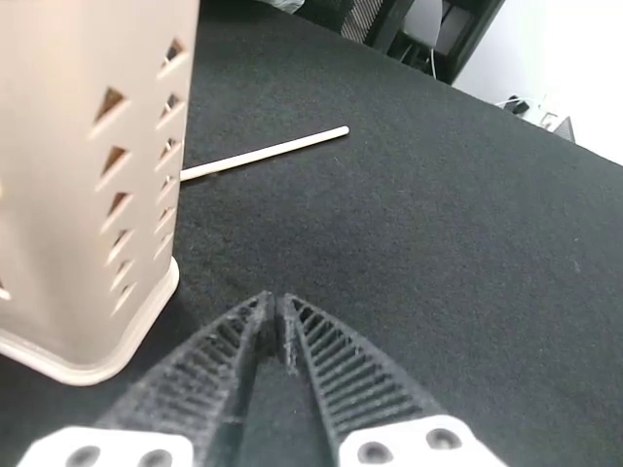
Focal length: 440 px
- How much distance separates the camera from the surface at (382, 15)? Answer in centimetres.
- Roughly 56.2 centimetres
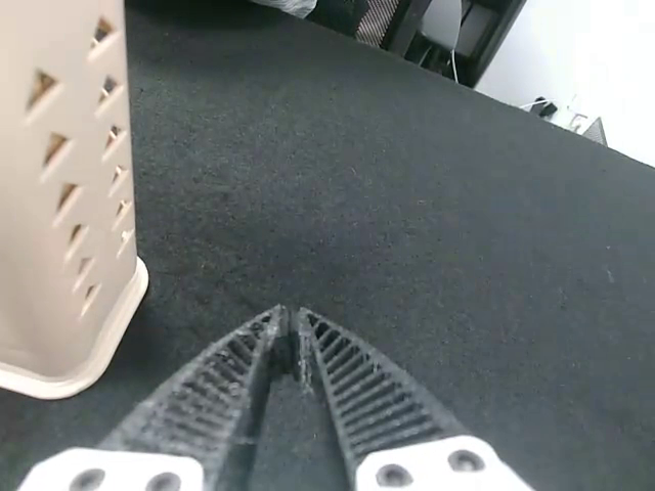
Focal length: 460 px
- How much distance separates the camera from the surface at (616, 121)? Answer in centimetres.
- Roughly 113.8 centimetres
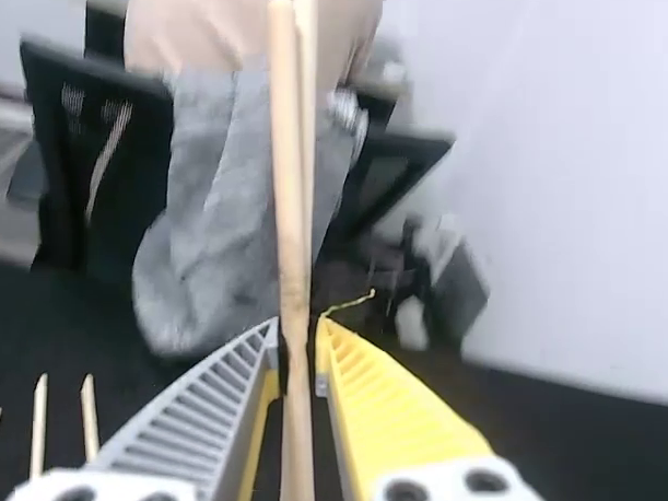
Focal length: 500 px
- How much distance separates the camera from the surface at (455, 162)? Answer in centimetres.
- Roughly 158.0 centimetres
